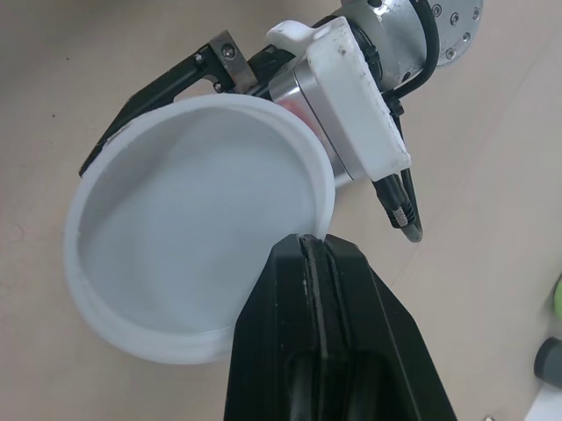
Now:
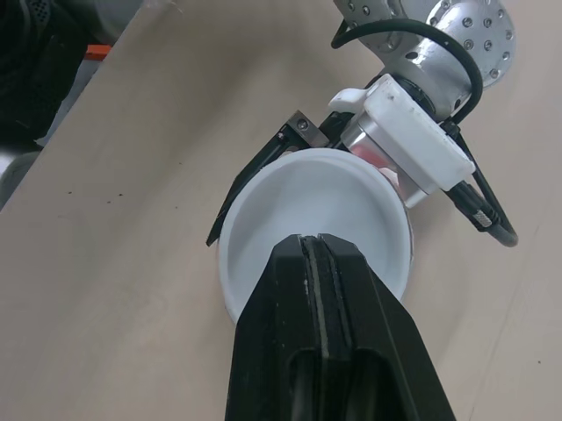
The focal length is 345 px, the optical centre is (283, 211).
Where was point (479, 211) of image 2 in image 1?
[399, 208]
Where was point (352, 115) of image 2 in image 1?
[291, 57]
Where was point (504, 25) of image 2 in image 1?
[474, 2]
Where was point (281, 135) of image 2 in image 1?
[199, 58]
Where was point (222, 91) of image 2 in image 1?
out of view
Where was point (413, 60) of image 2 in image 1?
[374, 9]
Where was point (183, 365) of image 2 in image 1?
[41, 304]
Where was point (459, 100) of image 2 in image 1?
[409, 73]
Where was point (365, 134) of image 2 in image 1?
[299, 90]
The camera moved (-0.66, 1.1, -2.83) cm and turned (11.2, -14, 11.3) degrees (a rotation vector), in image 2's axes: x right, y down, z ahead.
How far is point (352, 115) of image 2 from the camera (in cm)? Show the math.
In image 1: (291, 57)
Lens distortion: small
Without the rotation = (291, 57) rotated by (-11.2, 14, -11.3) degrees = (351, 123)
Parallax in y = 123 - 115 = 8 px, too small to triangulate
Estimated depth: about 18.0 cm
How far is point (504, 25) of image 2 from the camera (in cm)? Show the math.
In image 1: (474, 2)
Lens distortion: small
Without the rotation = (474, 2) rotated by (-11.2, 14, -11.3) degrees = (528, 19)
Parallax in x = 528 - 504 = 24 px
Pixels from centre = 528 - 283 = 245 px
Depth = (focal length * move right - pixels from centre * move ahead) / parallax = (345 * (-0.66) - 245 * (-2.83)) / 24 = (-227.7 - (-693.35)) / 24 = 465.65 / 24 = 19.4 cm
